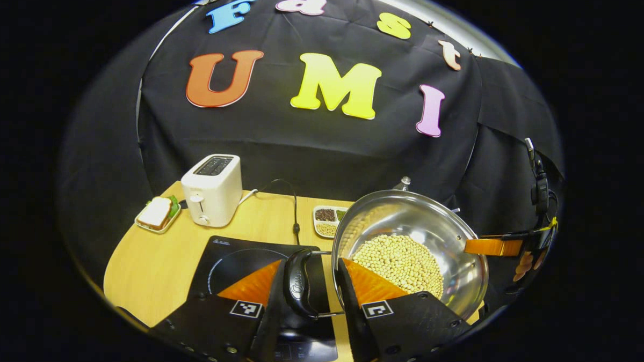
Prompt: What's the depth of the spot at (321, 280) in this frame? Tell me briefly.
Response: From where the picture was taken, the spot at (321, 280) is about 27.9 centimeters away.

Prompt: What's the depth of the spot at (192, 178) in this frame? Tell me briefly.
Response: From where the picture was taken, the spot at (192, 178) is about 32.6 centimeters away.

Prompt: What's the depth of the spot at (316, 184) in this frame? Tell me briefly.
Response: From where the picture was taken, the spot at (316, 184) is about 72.6 centimeters away.

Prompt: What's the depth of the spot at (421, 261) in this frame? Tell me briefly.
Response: From where the picture was taken, the spot at (421, 261) is about 19.4 centimeters away.

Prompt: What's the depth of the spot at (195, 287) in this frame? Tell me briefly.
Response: From where the picture was taken, the spot at (195, 287) is about 18.3 centimeters away.

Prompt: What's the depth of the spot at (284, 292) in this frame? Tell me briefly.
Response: From where the picture was taken, the spot at (284, 292) is about 9.4 centimeters away.

